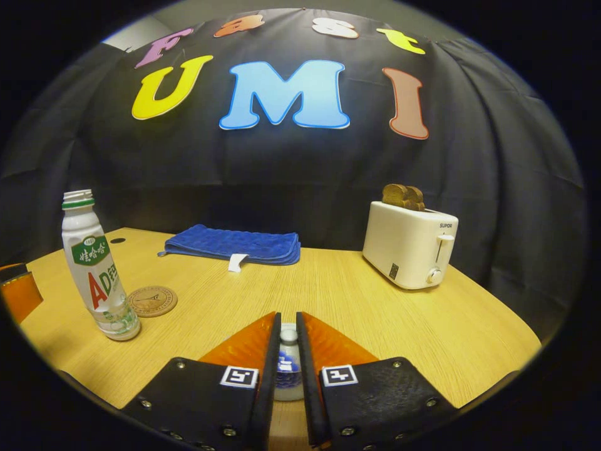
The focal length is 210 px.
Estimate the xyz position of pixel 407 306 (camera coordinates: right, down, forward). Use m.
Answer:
(0.172, 0.142, 0.262)

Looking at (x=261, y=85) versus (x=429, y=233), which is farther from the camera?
(x=261, y=85)

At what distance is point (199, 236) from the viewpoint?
1.668ft

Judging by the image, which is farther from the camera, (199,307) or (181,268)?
(181,268)

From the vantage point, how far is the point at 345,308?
268mm

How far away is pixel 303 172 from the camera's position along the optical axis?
1.732ft

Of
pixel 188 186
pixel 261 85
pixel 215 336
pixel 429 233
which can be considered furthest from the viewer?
pixel 188 186

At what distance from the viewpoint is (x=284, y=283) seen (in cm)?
34.7

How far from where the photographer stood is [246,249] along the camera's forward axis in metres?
0.470

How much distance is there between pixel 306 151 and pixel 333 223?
24.5 cm

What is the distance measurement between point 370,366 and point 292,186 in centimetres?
51.7

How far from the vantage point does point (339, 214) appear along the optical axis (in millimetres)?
571

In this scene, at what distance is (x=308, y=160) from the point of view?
518mm

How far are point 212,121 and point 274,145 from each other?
19.9 centimetres

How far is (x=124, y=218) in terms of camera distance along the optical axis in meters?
0.525

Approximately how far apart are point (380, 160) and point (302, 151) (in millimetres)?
232

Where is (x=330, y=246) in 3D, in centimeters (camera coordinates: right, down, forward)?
(9.3, 7.2, 60.1)

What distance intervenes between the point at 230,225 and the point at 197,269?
233 mm

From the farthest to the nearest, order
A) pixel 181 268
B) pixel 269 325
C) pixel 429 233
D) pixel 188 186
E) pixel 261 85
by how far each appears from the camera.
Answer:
pixel 188 186
pixel 261 85
pixel 181 268
pixel 429 233
pixel 269 325

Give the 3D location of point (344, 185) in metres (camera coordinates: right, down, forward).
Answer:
(0.125, -0.126, 0.545)

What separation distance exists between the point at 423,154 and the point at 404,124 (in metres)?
0.121

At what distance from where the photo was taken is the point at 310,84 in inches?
17.35

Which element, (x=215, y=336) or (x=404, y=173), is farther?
(x=404, y=173)
